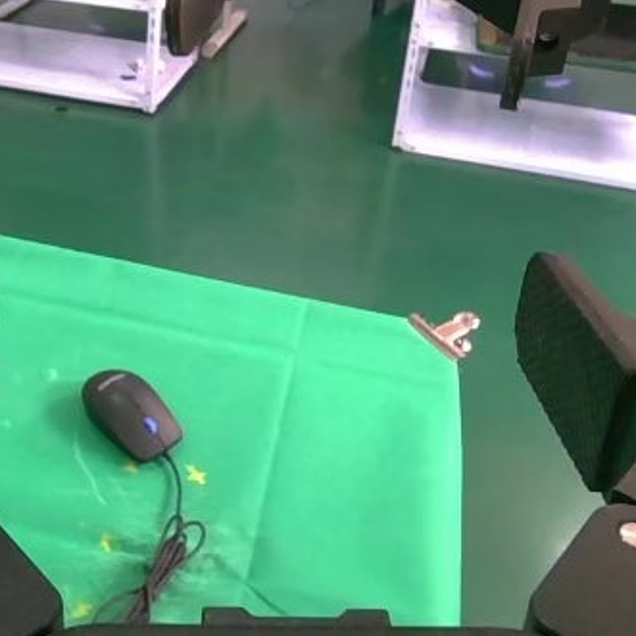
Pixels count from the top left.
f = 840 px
the mouse distance from viewpoint: 74.8 cm
the mouse width: 5.8 cm
